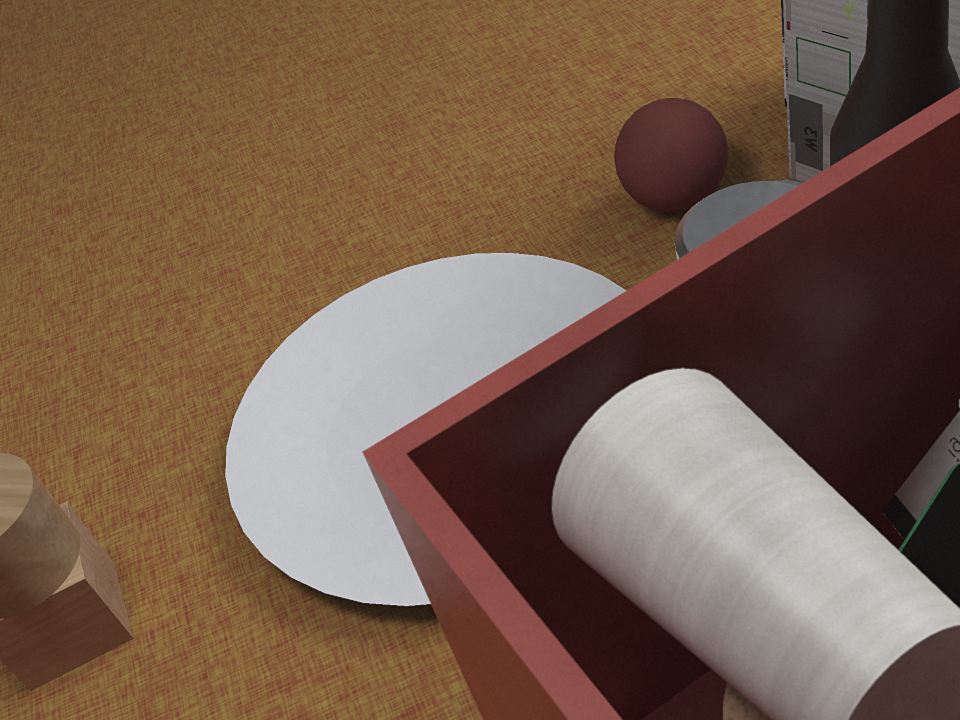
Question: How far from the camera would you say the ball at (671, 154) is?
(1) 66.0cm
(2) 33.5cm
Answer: 1

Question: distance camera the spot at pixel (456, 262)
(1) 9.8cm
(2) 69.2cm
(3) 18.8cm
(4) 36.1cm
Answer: 2

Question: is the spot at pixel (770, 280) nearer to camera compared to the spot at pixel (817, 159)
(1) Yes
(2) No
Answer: 1

